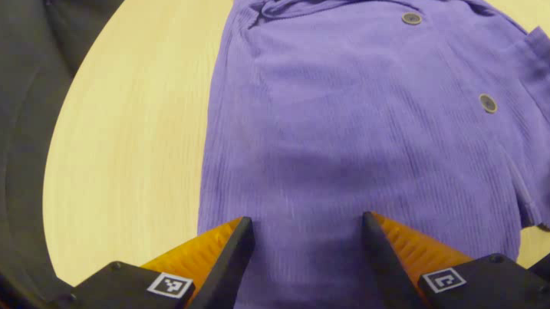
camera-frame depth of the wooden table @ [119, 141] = 23.2 cm
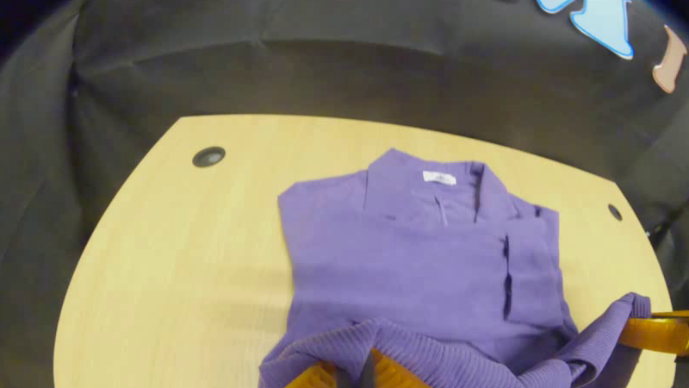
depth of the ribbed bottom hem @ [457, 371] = 11.0 cm
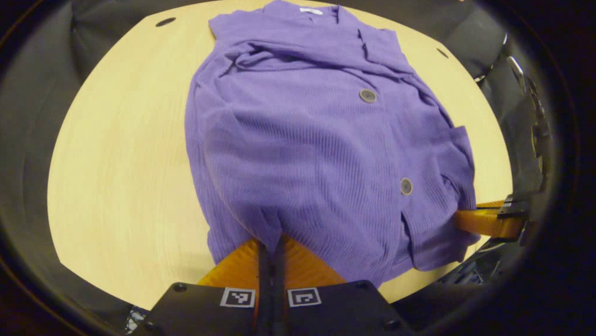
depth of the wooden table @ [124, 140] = 16.1 cm
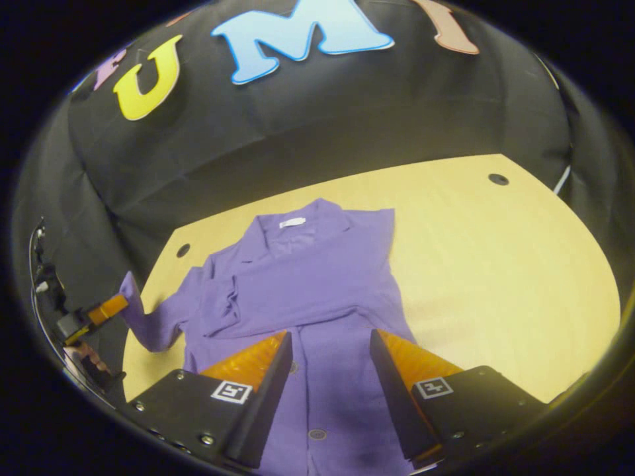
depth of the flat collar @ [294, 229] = 43.3 cm
